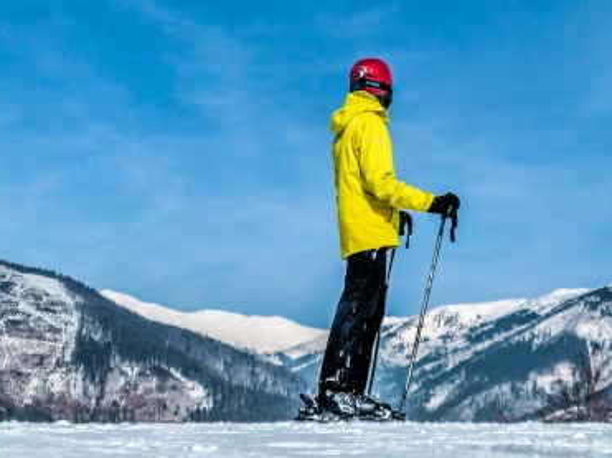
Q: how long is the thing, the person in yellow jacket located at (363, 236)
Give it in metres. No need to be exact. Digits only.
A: 1.7
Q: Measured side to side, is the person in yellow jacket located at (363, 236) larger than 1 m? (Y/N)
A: N
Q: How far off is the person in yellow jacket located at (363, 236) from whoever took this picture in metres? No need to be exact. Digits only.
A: 4.9
